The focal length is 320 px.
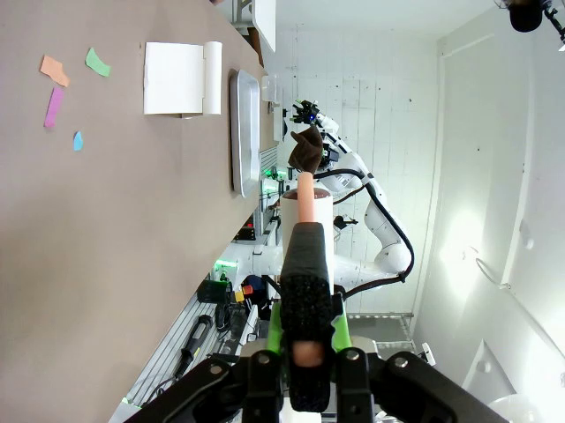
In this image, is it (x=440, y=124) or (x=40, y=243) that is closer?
(x=40, y=243)

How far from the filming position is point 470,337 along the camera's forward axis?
2.583 meters

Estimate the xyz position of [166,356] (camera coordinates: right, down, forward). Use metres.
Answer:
(-0.303, 0.366, 0.746)

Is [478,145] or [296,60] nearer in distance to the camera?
[478,145]

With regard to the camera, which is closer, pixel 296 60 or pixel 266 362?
pixel 266 362

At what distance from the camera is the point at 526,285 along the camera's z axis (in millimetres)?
1871

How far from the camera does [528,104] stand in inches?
72.18

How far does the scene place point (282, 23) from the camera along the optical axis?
11.850 feet

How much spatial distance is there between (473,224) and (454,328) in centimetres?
114.3

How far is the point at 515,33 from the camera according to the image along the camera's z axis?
1824 millimetres

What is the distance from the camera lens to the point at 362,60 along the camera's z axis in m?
3.597

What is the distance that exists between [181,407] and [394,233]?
3.776 ft

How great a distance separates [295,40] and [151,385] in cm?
405.1

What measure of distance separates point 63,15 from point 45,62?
5.2 cm

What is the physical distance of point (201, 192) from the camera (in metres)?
0.637

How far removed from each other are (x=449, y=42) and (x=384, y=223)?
3324 millimetres

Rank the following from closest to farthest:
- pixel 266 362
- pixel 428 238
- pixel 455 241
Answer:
pixel 266 362, pixel 455 241, pixel 428 238

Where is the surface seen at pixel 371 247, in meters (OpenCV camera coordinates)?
(1.162, 0.405, 4.087)

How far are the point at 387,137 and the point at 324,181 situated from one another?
2.958 meters

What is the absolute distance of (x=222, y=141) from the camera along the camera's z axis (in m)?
0.758

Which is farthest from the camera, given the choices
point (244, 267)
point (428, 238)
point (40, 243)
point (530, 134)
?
point (428, 238)

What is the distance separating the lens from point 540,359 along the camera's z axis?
1.524 meters

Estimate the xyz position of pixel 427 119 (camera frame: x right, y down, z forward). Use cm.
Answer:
(182.7, -122.2, 363.3)
